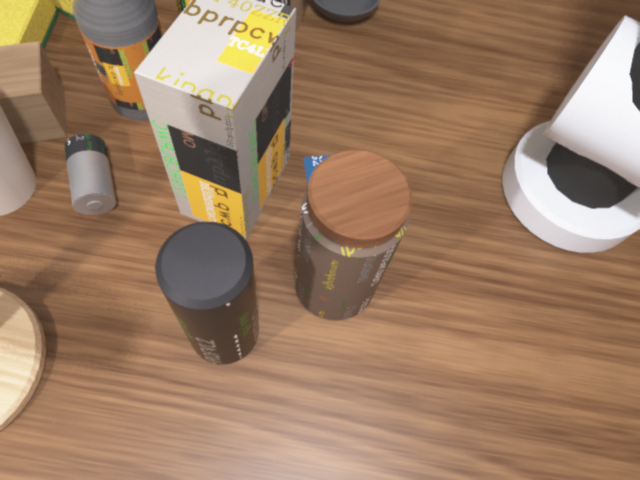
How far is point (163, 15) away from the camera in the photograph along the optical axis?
54.3 centimetres

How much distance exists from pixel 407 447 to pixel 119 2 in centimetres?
39.1

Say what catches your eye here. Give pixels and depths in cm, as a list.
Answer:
- can (211, 289): 26.9 cm
- jar (349, 231): 27.9 cm

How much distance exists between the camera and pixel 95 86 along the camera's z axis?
0.49 meters

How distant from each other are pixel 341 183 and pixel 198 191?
0.466ft

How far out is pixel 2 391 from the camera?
1.147 feet

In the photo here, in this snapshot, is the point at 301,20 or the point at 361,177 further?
the point at 301,20

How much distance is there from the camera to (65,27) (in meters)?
0.52

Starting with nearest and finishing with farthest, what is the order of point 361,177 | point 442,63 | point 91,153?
point 361,177 → point 91,153 → point 442,63

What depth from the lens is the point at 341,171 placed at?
0.30 m

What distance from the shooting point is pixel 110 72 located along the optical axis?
426 millimetres

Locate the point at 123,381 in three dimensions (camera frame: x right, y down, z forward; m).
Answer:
(-0.144, 0.104, 0.372)

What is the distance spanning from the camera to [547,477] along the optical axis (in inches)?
14.43

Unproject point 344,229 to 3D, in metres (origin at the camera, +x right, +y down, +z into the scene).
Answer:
(0.013, -0.006, 0.279)

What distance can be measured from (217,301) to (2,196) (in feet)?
0.81

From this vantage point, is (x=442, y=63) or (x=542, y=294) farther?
(x=442, y=63)

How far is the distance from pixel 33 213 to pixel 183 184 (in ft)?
0.47

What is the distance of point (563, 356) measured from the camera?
408mm
